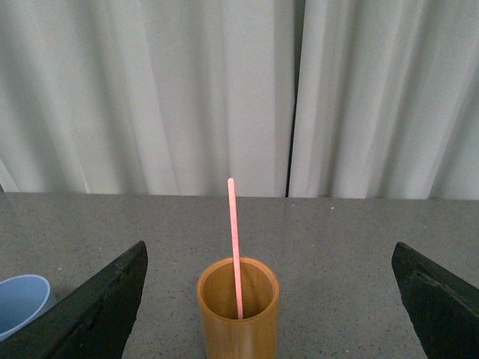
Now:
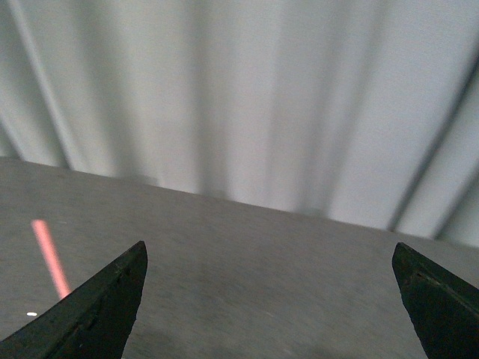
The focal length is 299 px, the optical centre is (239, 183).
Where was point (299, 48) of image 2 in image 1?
[169, 55]
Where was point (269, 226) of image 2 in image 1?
[179, 206]
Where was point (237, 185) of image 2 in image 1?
[151, 179]
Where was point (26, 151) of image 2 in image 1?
out of view
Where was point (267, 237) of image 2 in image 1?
[176, 214]
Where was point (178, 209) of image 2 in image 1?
[100, 204]
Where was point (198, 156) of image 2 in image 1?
[114, 157]
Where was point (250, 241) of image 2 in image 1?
[161, 218]
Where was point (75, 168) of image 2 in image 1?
[4, 187]
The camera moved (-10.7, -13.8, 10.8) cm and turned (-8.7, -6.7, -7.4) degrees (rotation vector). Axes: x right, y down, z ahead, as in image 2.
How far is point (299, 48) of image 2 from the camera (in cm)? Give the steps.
In image 1: (169, 55)
Lens distortion: small
Without the rotation = (169, 55) rotated by (8.7, 6.7, 7.4) degrees = (222, -6)
Parallax in x = 222 - 299 = -77 px
Pixels from centre = 222 - 239 = -17 px
Depth = (focal length * move right - pixels from centre * move ahead) / parallax = (299 * (-10.7) - (-17) * 10.8) / (-77) = (-3199.3 - (-183.6)) / (-77) = -3015.7 / (-77) = 39.2 cm
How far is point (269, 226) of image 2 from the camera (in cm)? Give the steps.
In image 1: (179, 206)
Lens distortion: small
Without the rotation = (179, 206) rotated by (8.7, 6.7, 7.4) degrees = (215, 155)
Parallax in y = 155 - 226 = -71 px
Pixels from centre = 155 - 183 = -28 px
Depth = (focal length * move down - pixels from centre * move ahead) / parallax = (299 * (-13.8) - (-28) * 10.8) / (-71) = (-4126.2 - (-302.4)) / (-71) = -3823.8 / (-71) = 53.9 cm
